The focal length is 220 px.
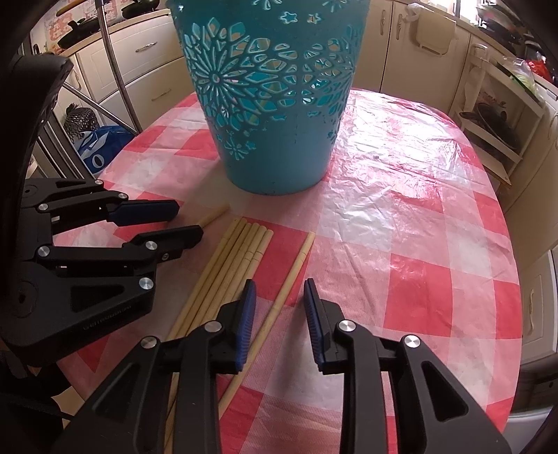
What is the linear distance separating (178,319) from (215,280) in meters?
0.036

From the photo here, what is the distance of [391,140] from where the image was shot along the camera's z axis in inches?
8.49

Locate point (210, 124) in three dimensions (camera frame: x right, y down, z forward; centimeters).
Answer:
(-5.0, -7.9, 13.4)

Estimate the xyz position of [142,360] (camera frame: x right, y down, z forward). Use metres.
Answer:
(-0.047, 0.043, 0.053)

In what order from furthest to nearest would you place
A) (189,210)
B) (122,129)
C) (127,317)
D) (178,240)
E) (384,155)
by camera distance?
(122,129)
(384,155)
(189,210)
(178,240)
(127,317)

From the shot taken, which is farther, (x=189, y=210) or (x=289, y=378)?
(x=189, y=210)

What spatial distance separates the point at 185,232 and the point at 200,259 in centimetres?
2.3

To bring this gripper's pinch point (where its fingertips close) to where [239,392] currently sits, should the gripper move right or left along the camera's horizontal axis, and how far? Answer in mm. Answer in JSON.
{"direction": "left", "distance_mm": 24}

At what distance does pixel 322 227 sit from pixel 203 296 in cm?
9.5

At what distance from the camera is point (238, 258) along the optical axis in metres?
0.142

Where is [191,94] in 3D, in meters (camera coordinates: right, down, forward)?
(-0.162, -0.256, 0.308)

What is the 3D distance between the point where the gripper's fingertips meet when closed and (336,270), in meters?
0.038

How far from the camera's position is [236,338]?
2.85 inches

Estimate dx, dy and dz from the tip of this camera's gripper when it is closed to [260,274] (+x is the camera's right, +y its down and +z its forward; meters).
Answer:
(-0.014, -0.011, 0.007)

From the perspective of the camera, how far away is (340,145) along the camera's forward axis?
209mm

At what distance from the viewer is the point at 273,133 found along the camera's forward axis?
0.119 m

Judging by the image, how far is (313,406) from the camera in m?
0.089

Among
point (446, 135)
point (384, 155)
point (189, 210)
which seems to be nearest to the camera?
point (189, 210)

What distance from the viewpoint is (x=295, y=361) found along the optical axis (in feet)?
0.346

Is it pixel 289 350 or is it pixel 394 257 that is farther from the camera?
pixel 394 257

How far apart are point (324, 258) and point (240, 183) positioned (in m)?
0.090

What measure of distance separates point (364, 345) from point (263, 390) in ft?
0.226

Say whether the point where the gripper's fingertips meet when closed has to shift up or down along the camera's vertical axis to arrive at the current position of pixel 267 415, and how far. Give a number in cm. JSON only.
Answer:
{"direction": "down", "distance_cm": 6.4}

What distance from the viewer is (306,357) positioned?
106 millimetres

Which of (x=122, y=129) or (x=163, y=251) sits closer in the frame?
(x=163, y=251)

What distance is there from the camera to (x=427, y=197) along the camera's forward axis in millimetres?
167

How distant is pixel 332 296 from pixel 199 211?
0.120 metres
